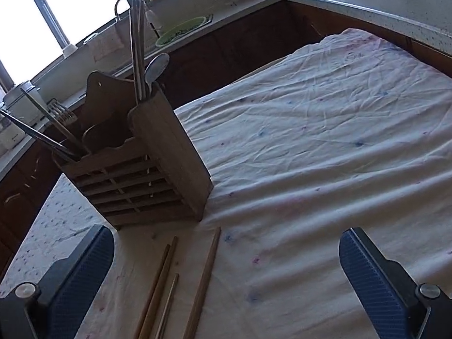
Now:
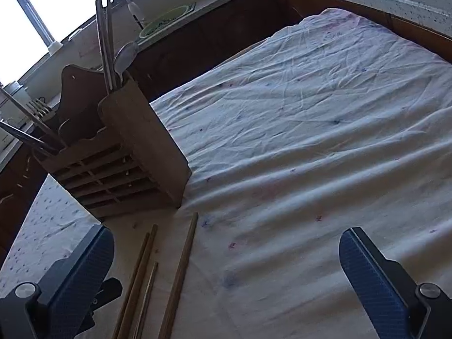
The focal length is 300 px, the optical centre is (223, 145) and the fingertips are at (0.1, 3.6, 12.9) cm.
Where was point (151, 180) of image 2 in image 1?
[176, 192]
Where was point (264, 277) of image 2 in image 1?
[287, 293]
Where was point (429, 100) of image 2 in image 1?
[449, 126]
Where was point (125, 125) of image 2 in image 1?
[153, 137]
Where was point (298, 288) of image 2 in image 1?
[321, 305]
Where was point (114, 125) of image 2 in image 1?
[142, 136]
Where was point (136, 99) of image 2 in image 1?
[164, 110]
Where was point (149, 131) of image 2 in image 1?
[176, 143]
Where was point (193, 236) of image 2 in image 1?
[216, 250]
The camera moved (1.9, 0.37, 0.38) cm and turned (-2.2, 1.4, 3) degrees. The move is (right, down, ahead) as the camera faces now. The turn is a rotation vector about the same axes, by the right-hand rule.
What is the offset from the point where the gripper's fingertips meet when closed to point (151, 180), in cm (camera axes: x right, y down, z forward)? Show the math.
Match in image 1: (176, 192)
Lens distortion: small
With the camera's turn undone = (176, 192) rotated by (2.2, -1.4, -3) degrees = (171, 183)
Shift in x = 171 − 151 = 20 px
Pixels from centre = 171 − 223 = -52 px
Depth = (focal length × move right − pixels from centre × move ahead) / shift = (300 × 1.9 − (-52) × 0.38) / 20 = (570 − (-19.76)) / 20 = 589.76 / 20 = 29.5 cm
Right of the camera ≈ -7.3 cm
Down from the camera ≈ 3.6 cm
From the fingertips = (right, down, depth) − fingertips = (-7.3, 3.6, 29.5) − (0.1, 3.6, 12.9) = (-7.4, 0.0, 16.6) cm
Between the fingers? no
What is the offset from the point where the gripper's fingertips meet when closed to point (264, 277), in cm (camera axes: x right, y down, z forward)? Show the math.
Match in image 1: (287, 293)
Lens distortion: too large to triangulate
Depth by eye ≈ 19.9 cm
Right of the camera ≈ 2.9 cm
Down from the camera ≈ 9.5 cm
From the fingertips = (right, down, depth) − fingertips = (2.9, 9.5, 19.9) − (0.1, 3.6, 12.9) = (2.8, 5.9, 7.0) cm
Between the fingers? no
